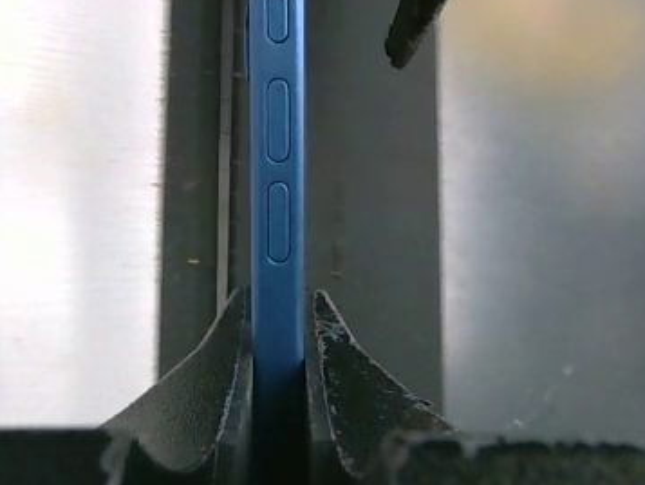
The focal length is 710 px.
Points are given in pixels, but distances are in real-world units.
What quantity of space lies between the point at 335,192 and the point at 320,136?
3.2 cm

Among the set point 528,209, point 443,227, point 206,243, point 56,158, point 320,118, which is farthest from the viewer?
point 528,209

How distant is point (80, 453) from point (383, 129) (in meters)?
0.391

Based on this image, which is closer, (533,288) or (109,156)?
(109,156)

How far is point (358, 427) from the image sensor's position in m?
0.079

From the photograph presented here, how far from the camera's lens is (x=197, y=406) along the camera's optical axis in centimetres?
8.6

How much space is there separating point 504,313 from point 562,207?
0.285ft

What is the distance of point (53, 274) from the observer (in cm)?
33.1

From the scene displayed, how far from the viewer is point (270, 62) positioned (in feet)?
0.328

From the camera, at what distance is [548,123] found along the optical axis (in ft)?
1.560

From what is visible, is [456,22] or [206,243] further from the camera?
[456,22]

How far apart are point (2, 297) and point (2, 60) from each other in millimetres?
113

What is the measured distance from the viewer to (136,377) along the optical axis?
344 mm

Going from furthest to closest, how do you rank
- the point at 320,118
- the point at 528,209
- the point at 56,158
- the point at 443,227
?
the point at 528,209
the point at 443,227
the point at 320,118
the point at 56,158

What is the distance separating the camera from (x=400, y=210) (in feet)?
1.361

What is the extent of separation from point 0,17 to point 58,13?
0.090ft

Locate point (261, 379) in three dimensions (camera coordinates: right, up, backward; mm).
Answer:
(-9, -20, -105)

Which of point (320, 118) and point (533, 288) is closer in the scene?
point (320, 118)

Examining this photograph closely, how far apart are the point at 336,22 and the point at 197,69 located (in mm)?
90

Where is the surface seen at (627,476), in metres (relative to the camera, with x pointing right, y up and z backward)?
(0.014, -0.011, -0.034)

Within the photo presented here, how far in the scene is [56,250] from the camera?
333 millimetres

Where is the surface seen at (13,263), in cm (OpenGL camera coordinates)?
(-14.4, -1.0, -32.4)

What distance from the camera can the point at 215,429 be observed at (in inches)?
3.07
